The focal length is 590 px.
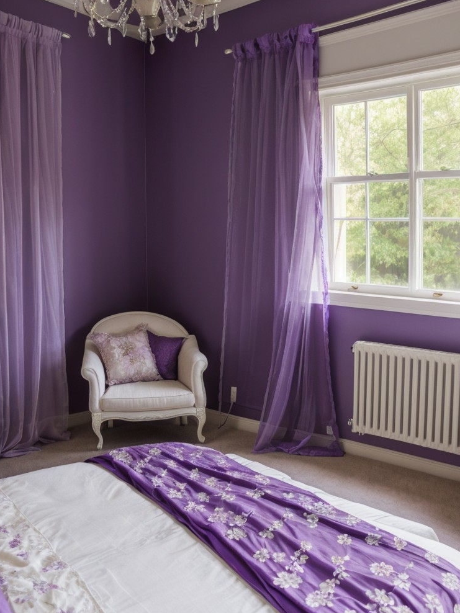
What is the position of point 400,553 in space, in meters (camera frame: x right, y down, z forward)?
(0.48, 0.69, 1.64)

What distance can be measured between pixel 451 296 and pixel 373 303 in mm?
449

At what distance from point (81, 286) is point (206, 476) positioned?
8.43 ft

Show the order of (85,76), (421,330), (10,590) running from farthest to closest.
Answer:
(85,76) > (421,330) > (10,590)

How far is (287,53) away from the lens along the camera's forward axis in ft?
12.1

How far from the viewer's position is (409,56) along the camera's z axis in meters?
3.26

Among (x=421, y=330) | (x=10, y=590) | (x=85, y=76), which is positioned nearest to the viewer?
(x=10, y=590)

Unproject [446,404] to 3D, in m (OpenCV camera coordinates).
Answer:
(1.19, 0.54, 3.24)

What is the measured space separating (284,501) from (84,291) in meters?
2.89

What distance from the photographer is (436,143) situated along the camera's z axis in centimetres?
336

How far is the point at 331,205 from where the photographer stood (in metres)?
3.79

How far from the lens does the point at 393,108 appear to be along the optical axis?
11.5ft

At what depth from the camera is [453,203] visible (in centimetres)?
334

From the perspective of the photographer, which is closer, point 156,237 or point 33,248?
point 33,248

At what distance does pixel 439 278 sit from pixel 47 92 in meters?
2.77

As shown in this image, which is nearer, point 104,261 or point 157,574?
point 157,574

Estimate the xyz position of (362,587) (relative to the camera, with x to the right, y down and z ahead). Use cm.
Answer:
(34, 71, 149)

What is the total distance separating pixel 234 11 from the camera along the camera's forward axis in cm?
401

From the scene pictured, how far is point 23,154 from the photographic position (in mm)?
3845

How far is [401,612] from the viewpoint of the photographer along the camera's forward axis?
1.40 meters

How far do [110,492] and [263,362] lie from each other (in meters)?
2.15

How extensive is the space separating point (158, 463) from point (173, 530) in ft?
1.54
